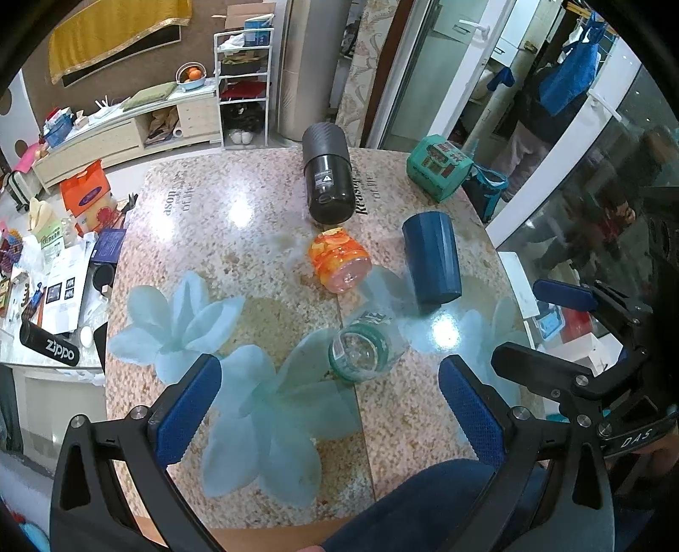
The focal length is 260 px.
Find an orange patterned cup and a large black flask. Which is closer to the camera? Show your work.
Orange patterned cup: pixel (339, 265), depth ≈ 27.9 cm
Large black flask: pixel (326, 178), depth ≈ 32.8 cm
Compare the depths: 27.9 < 32.8
Answer: orange patterned cup
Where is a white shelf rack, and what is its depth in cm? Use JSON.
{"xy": [244, 85], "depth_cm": 127.1}
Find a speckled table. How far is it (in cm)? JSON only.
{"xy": [238, 237], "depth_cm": 34.4}
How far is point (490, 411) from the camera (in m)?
0.066
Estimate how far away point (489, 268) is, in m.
0.402
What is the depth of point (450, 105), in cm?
82.5
